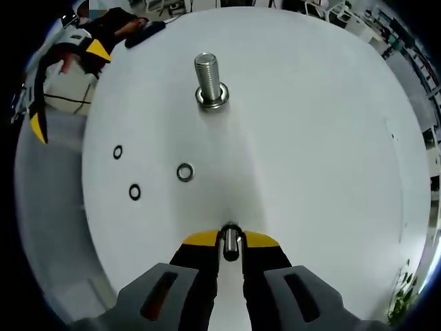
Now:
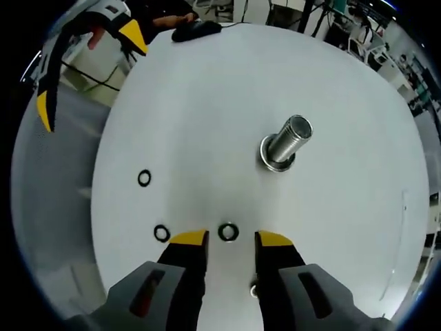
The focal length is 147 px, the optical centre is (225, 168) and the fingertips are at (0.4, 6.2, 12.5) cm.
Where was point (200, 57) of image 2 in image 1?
[151, 53]
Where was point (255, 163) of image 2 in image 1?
[198, 112]
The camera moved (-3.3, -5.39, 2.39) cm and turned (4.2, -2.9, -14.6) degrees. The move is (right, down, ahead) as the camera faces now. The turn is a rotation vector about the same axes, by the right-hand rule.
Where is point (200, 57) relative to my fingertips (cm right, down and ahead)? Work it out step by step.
In image 1: (151, 53)
Lens distortion: too large to triangulate
Depth by eye ≈ 18.5 cm
Right of the camera ≈ -4.1 cm
Down from the camera ≈ -18.0 cm
Offset = (right, down, depth) − fingertips = (-4.1, -18.0, 18.5) − (0.4, 6.2, 12.5) = (-4.5, -24.2, 6.0) cm
Between the fingers? no
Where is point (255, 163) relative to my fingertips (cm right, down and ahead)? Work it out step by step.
In image 1: (198, 112)
Lens distortion: too large to triangulate
Depth by eye ≈ 14.1 cm
Right of the camera = (x − centre x) × depth ÷ focal length = (255 − 225) × 14.1 ÷ 147 = 2.9 cm
Down from the camera = (y − centre y) × depth ÷ focal length = (163 − 168) × 14.1 ÷ 147 = -0.5 cm
Offset = (right, down, depth) − fingertips = (2.9, -0.5, 14.1) − (0.4, 6.2, 12.5) = (2.5, -6.7, 1.6) cm
Between the fingers? no
